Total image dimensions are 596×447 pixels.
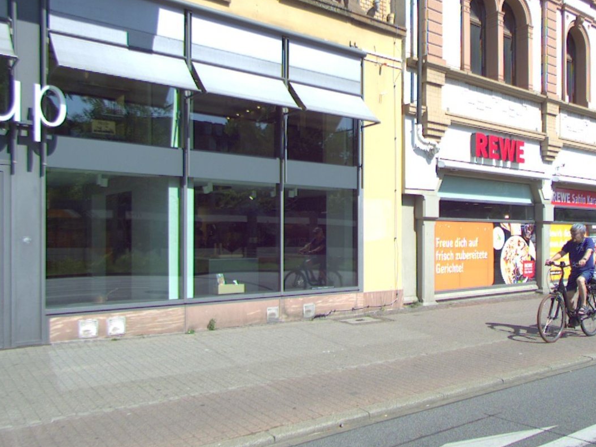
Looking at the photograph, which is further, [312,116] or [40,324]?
[312,116]

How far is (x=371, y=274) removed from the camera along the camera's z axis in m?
10.8

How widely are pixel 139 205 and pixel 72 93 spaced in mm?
2069

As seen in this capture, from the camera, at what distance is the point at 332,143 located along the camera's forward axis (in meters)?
11.2

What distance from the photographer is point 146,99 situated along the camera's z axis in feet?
29.6

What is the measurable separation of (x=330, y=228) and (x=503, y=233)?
16.4ft

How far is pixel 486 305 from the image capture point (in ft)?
38.7

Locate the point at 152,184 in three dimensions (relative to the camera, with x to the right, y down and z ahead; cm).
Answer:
(-228, -59, 907)

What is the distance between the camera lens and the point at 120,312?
8009 mm

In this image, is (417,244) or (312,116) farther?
(417,244)

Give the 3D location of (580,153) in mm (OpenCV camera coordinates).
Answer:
(8110, -1933, 15525)

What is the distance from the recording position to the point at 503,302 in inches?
479

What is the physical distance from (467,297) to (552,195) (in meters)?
4.20

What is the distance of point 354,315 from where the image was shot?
33.4 feet

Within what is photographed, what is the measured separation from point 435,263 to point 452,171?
203cm

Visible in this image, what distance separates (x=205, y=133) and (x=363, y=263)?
4.56 metres

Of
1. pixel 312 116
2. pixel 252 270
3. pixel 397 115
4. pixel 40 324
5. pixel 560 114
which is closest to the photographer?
pixel 40 324

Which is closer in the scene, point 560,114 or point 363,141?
point 363,141

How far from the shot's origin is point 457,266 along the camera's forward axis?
12719 mm

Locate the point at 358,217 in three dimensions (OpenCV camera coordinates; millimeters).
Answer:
(1134, -104, 10410)

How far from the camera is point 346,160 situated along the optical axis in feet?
35.7

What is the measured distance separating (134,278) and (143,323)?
185cm

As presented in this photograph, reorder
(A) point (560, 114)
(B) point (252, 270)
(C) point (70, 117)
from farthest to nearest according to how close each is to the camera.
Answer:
(A) point (560, 114) → (B) point (252, 270) → (C) point (70, 117)
